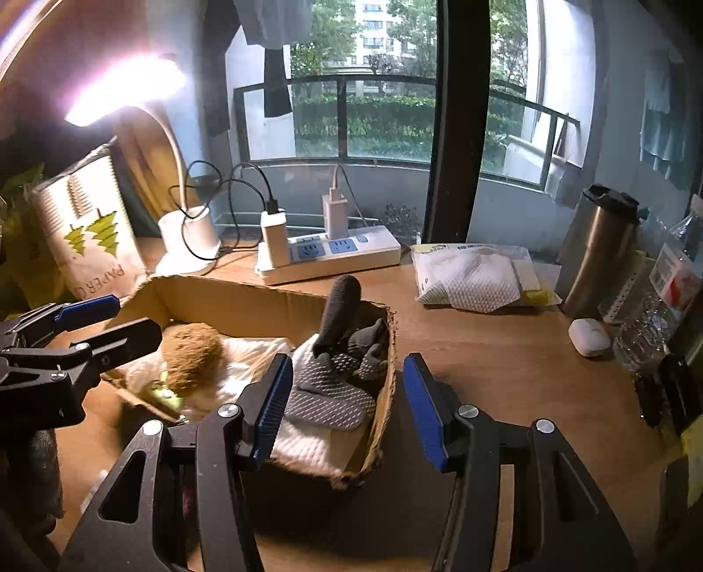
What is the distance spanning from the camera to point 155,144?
29.9 cm

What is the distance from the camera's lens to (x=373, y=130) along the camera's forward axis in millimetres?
416

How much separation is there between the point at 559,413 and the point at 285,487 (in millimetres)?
248

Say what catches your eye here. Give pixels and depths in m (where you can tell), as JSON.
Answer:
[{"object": "grey dotted glove", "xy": [343, 365], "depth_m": 0.196}, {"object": "steel tumbler", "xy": [598, 251]}, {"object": "water bottle", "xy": [659, 308]}, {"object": "mask packet", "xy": [475, 277], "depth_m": 0.287}, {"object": "earbud case", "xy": [589, 337]}]

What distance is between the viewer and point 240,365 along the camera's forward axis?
19.5 centimetres

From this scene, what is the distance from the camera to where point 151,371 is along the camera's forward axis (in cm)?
17.9

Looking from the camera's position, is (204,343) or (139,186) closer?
(204,343)

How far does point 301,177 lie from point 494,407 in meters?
0.472

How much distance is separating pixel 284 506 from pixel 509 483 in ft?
0.556

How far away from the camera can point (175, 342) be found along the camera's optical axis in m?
0.179

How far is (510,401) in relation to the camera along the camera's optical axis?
0.198 metres

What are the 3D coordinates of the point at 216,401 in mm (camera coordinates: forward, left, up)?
(167, 95, -83)

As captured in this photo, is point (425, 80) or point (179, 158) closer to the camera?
point (179, 158)

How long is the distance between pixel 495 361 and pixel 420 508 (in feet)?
0.521

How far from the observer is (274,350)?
0.213m

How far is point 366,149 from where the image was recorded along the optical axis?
44.1 cm

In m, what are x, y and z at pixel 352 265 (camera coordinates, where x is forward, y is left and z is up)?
(0.350, -0.007, 0.027)

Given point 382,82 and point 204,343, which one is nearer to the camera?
point 204,343
